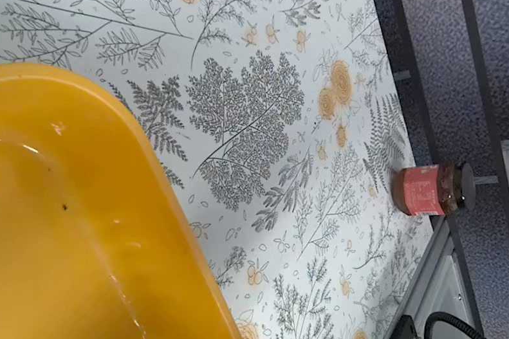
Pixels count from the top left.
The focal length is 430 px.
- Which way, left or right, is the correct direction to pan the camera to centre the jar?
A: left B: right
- B
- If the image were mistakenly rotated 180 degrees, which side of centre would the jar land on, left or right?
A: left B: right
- A
